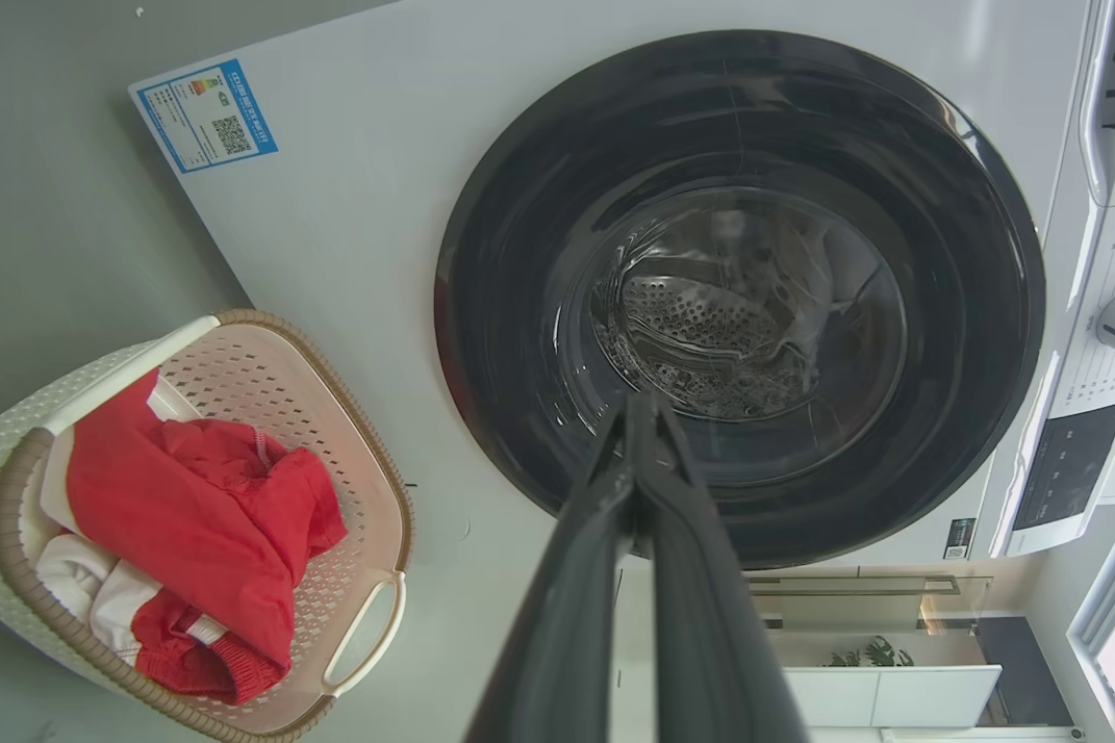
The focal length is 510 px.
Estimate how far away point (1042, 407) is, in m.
0.45
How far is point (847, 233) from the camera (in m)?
0.38
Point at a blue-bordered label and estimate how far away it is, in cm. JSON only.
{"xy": [202, 106], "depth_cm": 38.2}
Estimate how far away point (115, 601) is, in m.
0.32
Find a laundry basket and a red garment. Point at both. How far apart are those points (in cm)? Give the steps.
Laundry basket: at (244, 372), depth ~ 40.7 cm
Red garment: at (207, 505), depth ~ 36.5 cm
Gap across the image ~ 10.1 cm
Depth gap = 40.7 - 36.5 = 4.2 cm
Straight-line distance = sqrt(gap across the image**2 + depth gap**2) = sqrt(10.1**2 + 4.2**2) = 10.9 cm
